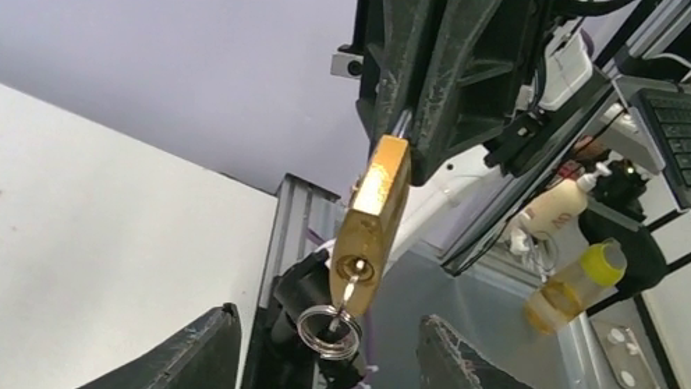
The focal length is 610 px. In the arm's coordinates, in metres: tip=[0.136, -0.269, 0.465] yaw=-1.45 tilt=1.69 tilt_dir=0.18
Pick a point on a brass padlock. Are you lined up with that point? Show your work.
Brass padlock: at (368, 232)
Spot straight below the gripper: (325, 322)
Error right in the image ≈ -0.003 m
Error up in the image ≈ 0.004 m
Image right, in the arm's axes = (cos(yaw), sin(yaw)) = (cos(-1.45), sin(-1.45)) = (0.121, -0.993)
Image up, in the arm's axes = (-sin(yaw), cos(yaw)) = (0.993, 0.121)
Move = error right × image right + error up × image up = -0.003 × (0.121, -0.993) + 0.004 × (0.993, 0.121) = (0.004, 0.003) m
New position = tip + move = (0.136, -0.269) + (0.004, 0.003) = (0.140, -0.266) m
Length of the move = √(0.004² + 0.003²) = 0.005 m
Lined up (within 0.02 m)? 0.005 < 0.02, so yes
